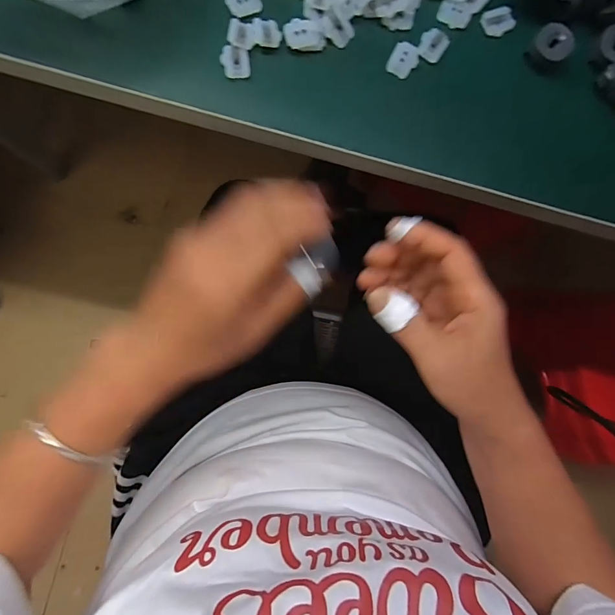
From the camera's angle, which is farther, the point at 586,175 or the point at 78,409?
the point at 586,175

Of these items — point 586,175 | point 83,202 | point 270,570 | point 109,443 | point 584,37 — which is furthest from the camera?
point 83,202

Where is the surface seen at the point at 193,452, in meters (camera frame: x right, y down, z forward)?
(-0.113, 0.143, 0.365)

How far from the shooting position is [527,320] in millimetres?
847

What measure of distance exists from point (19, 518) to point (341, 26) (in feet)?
1.257

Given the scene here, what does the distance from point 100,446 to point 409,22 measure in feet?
1.149

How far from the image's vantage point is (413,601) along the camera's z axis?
0.198 m

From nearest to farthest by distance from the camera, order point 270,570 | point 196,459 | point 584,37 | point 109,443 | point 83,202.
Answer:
point 270,570
point 109,443
point 584,37
point 196,459
point 83,202

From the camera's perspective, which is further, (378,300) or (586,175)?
(586,175)

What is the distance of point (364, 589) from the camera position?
0.641ft

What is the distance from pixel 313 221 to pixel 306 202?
0.011 metres

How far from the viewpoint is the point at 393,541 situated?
236 mm

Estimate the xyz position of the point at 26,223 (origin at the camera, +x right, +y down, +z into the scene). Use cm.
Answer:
(-74.9, -22.5, 98.3)

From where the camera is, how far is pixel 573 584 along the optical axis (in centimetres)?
26.4

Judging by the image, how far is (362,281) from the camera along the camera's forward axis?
10.80 inches

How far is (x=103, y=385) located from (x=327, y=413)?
21.6cm

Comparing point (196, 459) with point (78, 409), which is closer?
point (78, 409)

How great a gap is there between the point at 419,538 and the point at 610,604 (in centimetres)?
13.2

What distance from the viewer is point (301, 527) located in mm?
237

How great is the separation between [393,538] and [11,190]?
3.746 ft

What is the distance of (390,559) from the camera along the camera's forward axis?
21.3cm

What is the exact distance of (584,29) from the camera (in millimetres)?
261

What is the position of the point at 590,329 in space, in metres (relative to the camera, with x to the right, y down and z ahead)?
(0.559, 0.044, 0.728)
